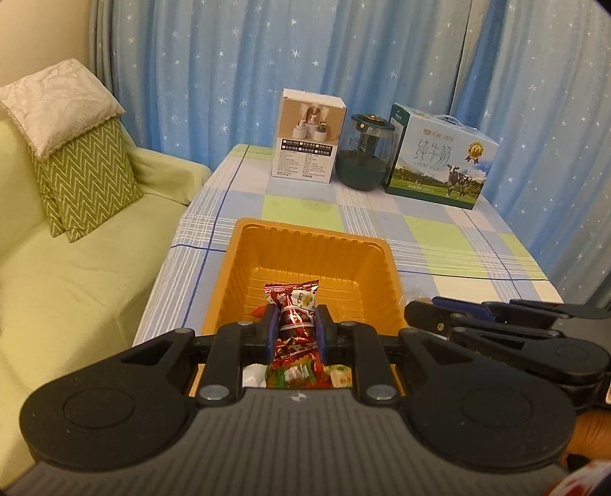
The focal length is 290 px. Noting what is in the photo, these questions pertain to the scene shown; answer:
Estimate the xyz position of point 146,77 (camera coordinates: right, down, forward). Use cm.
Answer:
(-66.0, -71.4, 96.0)

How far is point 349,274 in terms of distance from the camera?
0.411 meters

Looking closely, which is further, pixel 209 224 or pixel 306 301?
pixel 209 224

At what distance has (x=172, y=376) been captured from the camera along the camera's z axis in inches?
2.70

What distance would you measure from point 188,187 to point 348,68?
717 millimetres

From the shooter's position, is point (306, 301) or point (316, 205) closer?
point (306, 301)

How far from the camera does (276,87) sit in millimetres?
860

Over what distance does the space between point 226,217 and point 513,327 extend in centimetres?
44.8

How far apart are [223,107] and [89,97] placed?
53.0cm

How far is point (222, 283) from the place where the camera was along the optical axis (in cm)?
29.1

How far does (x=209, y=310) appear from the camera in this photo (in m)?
0.261

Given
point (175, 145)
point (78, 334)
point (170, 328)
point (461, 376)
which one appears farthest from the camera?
point (175, 145)

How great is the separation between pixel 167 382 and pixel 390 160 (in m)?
0.648

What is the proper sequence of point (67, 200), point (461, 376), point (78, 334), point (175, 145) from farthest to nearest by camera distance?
point (175, 145)
point (67, 200)
point (78, 334)
point (461, 376)

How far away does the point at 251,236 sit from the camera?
378mm

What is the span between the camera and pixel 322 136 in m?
0.576

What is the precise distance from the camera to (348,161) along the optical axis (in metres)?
0.619

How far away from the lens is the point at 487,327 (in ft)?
0.402

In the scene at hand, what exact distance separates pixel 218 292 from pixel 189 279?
0.110 metres

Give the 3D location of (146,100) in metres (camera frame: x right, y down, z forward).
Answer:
(-0.678, -0.628, 1.027)

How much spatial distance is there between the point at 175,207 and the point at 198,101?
436mm

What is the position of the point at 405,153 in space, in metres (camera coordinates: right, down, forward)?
(0.244, -0.200, 0.596)

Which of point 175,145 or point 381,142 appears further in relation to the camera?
point 175,145
